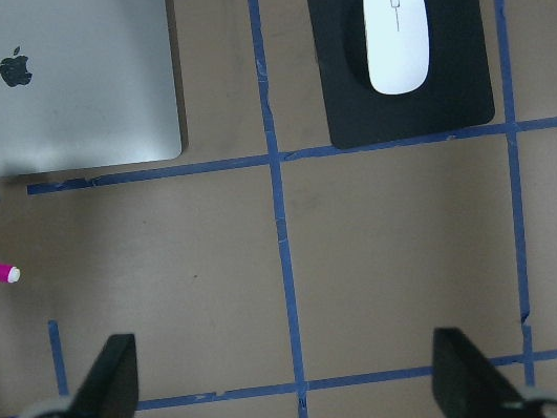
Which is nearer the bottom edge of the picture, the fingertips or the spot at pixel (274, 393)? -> the spot at pixel (274, 393)
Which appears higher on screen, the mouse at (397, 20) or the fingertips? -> the mouse at (397, 20)
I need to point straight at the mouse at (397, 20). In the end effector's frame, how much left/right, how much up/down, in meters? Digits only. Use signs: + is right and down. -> (+0.128, -0.159)
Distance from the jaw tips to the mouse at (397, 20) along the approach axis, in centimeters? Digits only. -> 31.3
